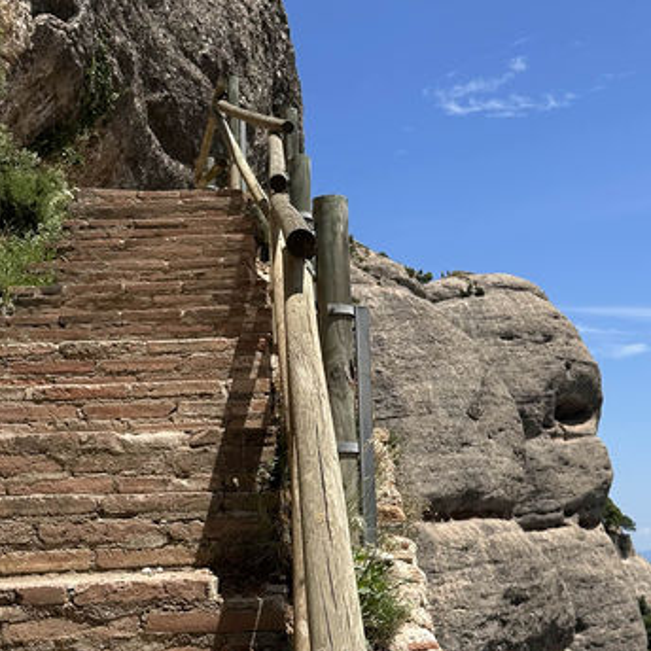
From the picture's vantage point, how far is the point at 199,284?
5.75 metres

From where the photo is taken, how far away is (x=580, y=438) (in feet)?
68.3

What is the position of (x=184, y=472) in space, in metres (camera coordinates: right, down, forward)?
(-0.59, 0.62, 3.73)

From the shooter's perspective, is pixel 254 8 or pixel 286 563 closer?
pixel 286 563

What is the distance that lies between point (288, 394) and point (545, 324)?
64.0ft

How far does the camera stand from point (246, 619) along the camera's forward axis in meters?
2.87

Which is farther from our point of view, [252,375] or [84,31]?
[84,31]

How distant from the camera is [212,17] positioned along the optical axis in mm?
12483

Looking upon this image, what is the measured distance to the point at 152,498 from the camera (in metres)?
3.52

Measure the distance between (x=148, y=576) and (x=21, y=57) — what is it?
606cm

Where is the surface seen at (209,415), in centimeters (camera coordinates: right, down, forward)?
(-54, 42, 412)

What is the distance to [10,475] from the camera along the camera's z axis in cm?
373

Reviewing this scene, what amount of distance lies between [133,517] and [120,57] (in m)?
7.67

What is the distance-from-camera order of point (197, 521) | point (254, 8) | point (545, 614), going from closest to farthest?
1. point (197, 521)
2. point (254, 8)
3. point (545, 614)

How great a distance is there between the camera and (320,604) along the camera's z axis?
71.5 inches

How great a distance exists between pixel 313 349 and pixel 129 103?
8.32 metres

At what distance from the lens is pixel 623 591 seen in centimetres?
1950

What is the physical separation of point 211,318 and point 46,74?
4226 millimetres

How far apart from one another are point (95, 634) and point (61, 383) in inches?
73.0

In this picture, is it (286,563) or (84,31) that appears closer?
(286,563)

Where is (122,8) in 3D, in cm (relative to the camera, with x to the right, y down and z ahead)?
(-232, -360, 1040)

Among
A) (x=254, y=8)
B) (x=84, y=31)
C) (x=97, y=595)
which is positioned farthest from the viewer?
(x=254, y=8)

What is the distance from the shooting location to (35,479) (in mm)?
3653
